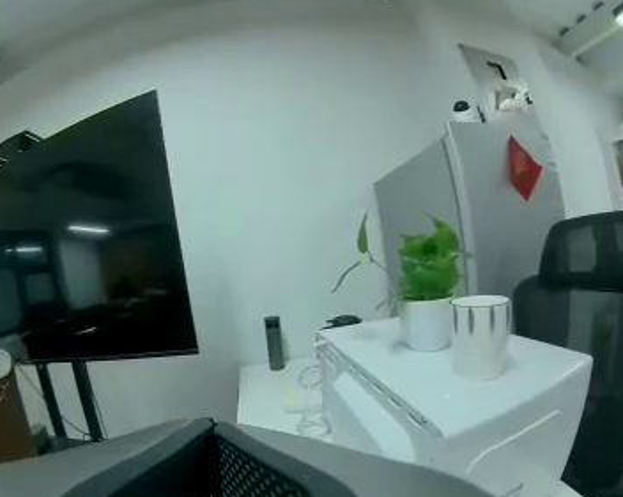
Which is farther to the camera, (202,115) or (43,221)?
(202,115)

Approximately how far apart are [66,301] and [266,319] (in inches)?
28.74

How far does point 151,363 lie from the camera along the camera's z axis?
98.4cm

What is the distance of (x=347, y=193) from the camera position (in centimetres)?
127.0

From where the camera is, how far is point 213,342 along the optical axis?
1067 millimetres

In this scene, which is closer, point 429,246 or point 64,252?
point 429,246

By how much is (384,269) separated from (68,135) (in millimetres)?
1319

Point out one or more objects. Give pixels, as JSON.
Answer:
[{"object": "cup", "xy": [480, 336]}]

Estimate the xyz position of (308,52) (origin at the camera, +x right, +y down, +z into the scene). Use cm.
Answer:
(4.9, -102.2, 130.6)

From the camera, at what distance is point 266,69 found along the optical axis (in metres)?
1.24

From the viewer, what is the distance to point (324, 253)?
1.22 meters

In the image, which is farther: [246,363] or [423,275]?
[246,363]

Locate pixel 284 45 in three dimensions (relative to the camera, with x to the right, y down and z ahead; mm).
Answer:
(-71, -1068, 1280)

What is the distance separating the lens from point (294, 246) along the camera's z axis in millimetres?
1190

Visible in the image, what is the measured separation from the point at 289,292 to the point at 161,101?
1.11m

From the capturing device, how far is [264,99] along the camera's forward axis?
122.2 cm

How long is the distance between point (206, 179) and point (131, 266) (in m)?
0.68

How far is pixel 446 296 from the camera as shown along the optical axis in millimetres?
443
